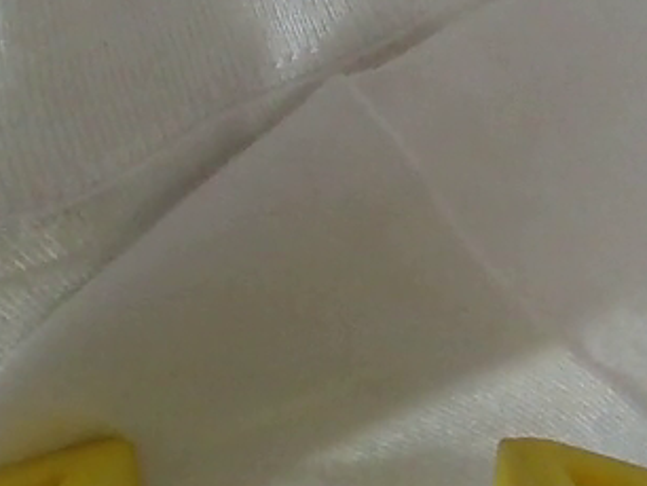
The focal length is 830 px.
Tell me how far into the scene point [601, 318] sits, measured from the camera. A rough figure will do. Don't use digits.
thirteen centimetres
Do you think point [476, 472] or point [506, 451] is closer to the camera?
point [506, 451]
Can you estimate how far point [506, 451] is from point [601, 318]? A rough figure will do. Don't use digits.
four centimetres
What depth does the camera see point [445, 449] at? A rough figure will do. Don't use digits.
eleven centimetres
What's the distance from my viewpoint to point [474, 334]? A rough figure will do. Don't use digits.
eleven centimetres
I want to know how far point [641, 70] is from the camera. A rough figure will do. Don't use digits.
twelve centimetres
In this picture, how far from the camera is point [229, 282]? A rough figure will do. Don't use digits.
nine centimetres
